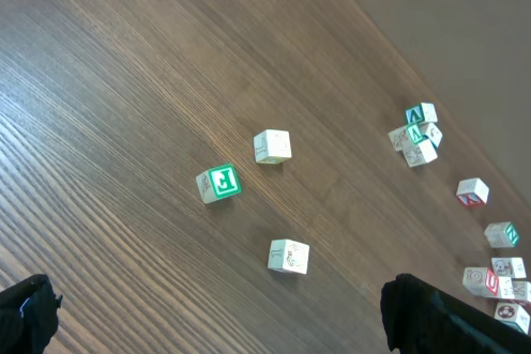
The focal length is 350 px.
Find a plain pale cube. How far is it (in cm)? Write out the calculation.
Position in the image: (289, 252)
Endpoints: (270, 254), (307, 258)
Span in the image = sqrt((307 - 270)^2 + (258 - 254)^2) = 37 px
Actual span ≈ 3.8 cm
Distance = focal length * actual span / span in the image = 350 * 3.8 / 37 = 35.9 cm
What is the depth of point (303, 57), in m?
0.465
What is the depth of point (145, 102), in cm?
35.1
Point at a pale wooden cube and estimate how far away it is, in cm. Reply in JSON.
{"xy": [513, 314], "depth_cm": 50.0}
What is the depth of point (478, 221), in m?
0.549
